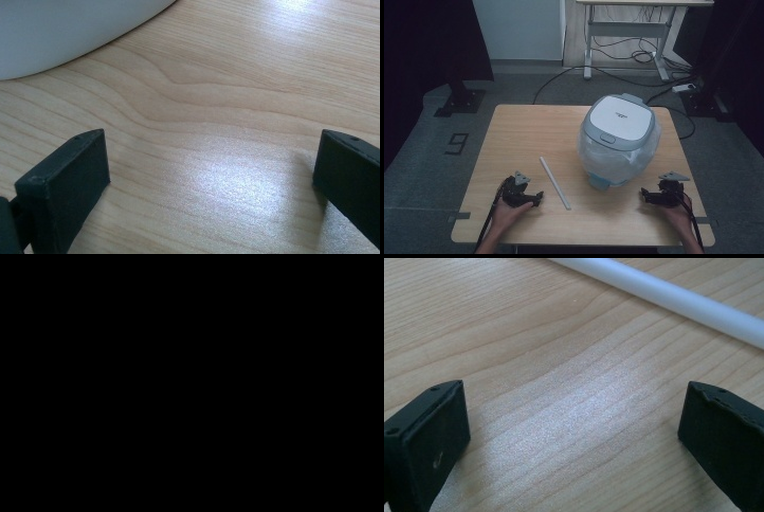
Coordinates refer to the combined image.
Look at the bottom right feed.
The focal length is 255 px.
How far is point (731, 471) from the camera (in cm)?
6.8
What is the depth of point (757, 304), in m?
0.131
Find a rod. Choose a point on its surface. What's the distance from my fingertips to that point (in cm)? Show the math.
Where the fingertips would meet: pixel (579, 415), depth ≈ 11.4 cm
Rod: pixel (685, 305), depth ≈ 12.6 cm
Ahead = object depth − fingertip depth = 12.6 − 11.4 = 1.2 cm
Right of the fingertips ≈ 5.4 cm
Down from the fingertips ≈ -5.4 cm
Total distance = √(ahead² + right² + down²) = √(1.2² + 5.4² + (-5.4)²) = 7.7 cm
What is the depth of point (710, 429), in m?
0.075
